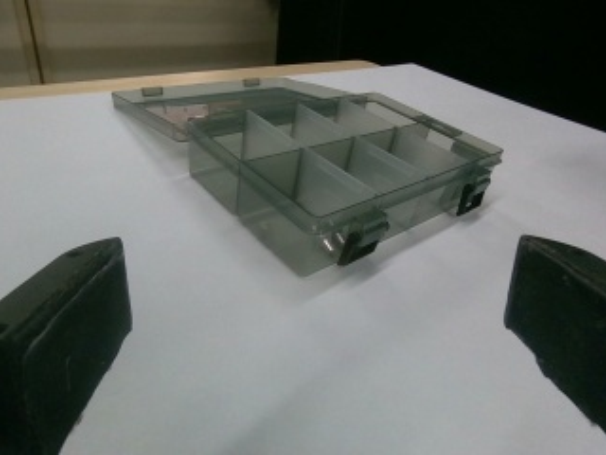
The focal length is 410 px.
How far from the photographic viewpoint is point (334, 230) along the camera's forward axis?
0.678 ft

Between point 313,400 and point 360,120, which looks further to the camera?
point 360,120

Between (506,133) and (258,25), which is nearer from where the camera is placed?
(506,133)

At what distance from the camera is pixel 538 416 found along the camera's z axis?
7.11 inches

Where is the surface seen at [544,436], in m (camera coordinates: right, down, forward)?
(0.098, 0.085, 0.173)

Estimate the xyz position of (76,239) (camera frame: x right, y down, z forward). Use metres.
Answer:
(-0.123, 0.007, 0.214)

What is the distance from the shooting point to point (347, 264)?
0.751ft

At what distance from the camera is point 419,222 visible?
28.3 cm

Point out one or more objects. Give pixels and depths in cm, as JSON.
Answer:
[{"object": "box", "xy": [320, 165], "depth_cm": 25.2}]

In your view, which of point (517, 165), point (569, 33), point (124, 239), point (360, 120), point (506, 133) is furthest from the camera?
point (569, 33)

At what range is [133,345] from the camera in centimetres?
16.9

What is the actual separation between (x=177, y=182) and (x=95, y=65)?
4.303 ft

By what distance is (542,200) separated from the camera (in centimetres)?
35.2

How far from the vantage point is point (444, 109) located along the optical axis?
1.668ft

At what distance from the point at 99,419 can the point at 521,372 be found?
18.4cm

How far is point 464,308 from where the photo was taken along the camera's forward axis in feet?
0.747

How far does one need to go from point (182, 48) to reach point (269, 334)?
1.555 m

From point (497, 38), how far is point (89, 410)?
3.277 feet
